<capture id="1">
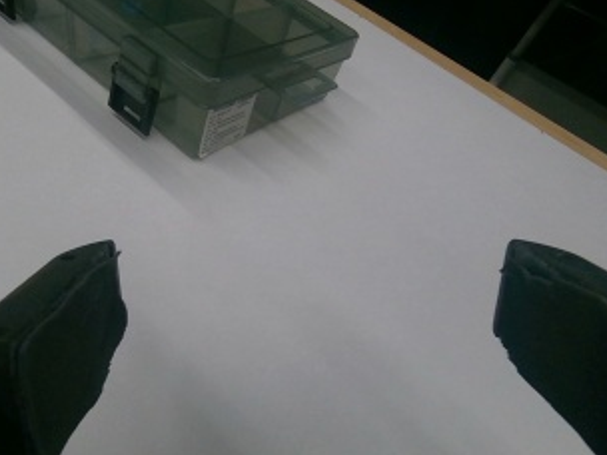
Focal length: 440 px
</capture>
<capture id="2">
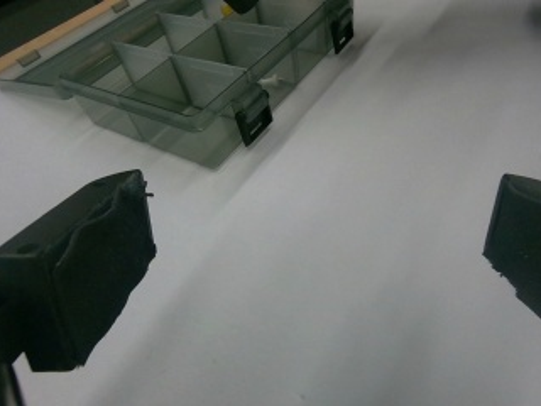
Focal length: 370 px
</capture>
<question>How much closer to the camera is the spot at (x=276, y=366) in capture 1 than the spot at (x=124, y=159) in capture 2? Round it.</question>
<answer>10 cm</answer>
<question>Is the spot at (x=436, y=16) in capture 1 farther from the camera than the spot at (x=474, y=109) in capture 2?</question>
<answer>yes</answer>
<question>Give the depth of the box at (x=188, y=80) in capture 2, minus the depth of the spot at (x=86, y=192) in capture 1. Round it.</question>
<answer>7 cm</answer>
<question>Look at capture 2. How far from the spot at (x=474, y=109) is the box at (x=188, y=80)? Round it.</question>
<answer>19 cm</answer>
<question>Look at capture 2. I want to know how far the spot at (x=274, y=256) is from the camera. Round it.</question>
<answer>18 cm</answer>
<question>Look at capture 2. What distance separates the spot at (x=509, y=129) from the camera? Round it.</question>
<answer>21 cm</answer>
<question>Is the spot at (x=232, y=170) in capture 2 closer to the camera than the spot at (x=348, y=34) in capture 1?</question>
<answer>yes</answer>
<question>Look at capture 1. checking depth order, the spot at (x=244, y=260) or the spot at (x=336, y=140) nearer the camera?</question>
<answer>the spot at (x=244, y=260)</answer>
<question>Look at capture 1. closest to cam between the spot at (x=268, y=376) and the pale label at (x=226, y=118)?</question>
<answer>the spot at (x=268, y=376)</answer>
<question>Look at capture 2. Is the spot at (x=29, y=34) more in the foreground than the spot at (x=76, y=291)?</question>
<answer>no</answer>
